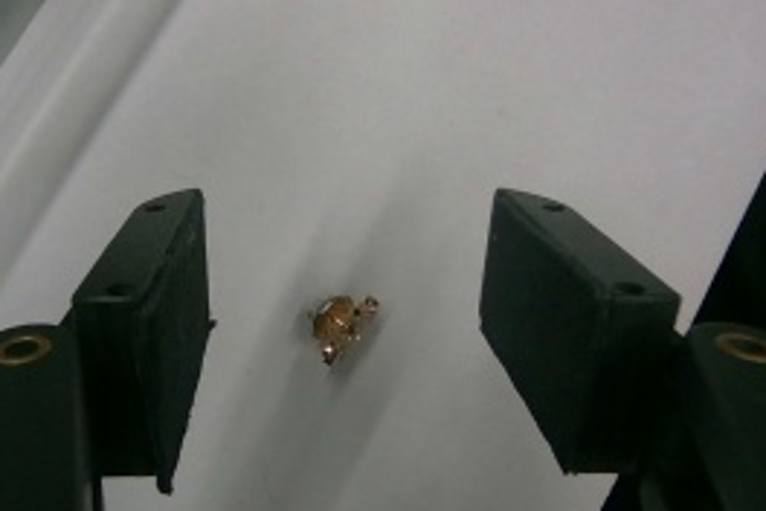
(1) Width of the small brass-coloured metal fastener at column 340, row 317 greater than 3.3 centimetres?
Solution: no
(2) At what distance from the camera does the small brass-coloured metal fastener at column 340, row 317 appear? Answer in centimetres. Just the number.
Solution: 12.9
